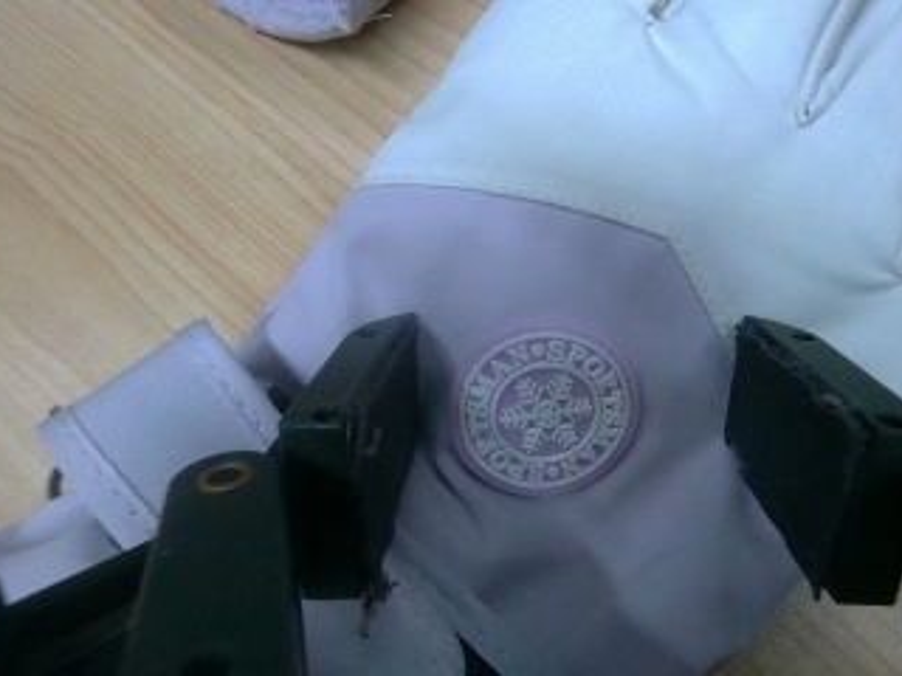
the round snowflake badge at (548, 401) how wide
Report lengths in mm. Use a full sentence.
The width across the round snowflake badge at (548, 401) works out to 25 mm.
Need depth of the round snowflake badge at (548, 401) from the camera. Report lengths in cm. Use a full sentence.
The round snowflake badge at (548, 401) has a depth from the camera of 8.8 cm.
